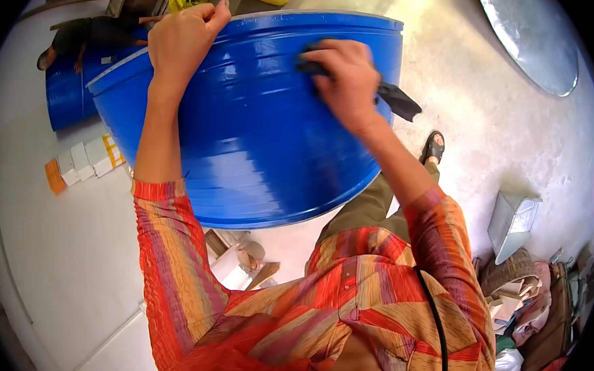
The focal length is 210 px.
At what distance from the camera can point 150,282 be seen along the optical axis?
0.582 feet

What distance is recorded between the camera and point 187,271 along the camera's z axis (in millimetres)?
211

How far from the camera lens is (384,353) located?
14.0 cm

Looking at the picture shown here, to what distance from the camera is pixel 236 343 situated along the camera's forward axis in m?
0.153

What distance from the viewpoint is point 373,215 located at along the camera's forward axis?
69.7 cm

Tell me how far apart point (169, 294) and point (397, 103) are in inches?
18.06

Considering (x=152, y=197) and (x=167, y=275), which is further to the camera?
(x=152, y=197)

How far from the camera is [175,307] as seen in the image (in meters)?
0.165

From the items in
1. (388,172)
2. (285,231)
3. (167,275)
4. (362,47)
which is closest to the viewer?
(167,275)

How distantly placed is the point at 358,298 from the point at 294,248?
5.615ft

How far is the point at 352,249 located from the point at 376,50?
0.518 m

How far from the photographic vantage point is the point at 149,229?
0.722 ft

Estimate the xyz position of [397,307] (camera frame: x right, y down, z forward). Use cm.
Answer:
(11.8, 13.9, 19.3)

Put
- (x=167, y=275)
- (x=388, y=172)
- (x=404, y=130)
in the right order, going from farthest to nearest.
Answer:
(x=404, y=130) → (x=388, y=172) → (x=167, y=275)

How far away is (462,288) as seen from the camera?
169mm

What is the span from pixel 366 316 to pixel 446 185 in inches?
46.36

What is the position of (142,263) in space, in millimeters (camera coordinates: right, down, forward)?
(-197, 99, 202)

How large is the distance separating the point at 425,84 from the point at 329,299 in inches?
42.91

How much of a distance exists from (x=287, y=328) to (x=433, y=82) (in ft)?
3.856

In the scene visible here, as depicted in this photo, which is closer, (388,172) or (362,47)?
(362,47)

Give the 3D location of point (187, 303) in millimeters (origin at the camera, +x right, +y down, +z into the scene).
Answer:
(-116, 125, 177)

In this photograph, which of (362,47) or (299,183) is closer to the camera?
(362,47)

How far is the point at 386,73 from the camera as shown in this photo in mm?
479
